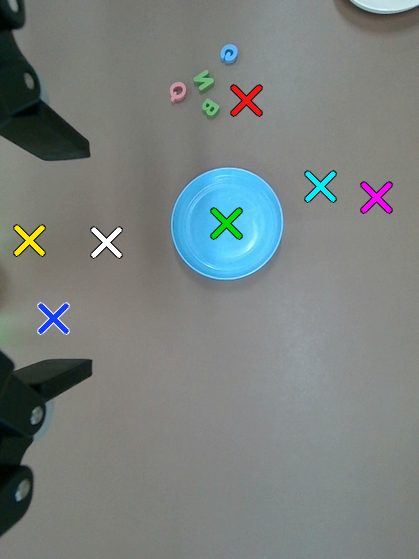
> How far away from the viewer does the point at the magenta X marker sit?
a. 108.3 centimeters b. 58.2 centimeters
b
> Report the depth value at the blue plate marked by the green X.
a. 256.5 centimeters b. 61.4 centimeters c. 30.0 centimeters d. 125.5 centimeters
b
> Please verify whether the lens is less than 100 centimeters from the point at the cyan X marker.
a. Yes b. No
a
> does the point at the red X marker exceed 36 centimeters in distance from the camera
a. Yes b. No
a
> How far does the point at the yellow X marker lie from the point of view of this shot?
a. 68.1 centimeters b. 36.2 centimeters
a
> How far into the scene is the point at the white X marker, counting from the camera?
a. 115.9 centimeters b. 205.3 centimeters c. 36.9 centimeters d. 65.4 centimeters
d
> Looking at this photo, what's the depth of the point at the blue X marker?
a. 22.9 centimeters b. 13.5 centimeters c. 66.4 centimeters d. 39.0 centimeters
c
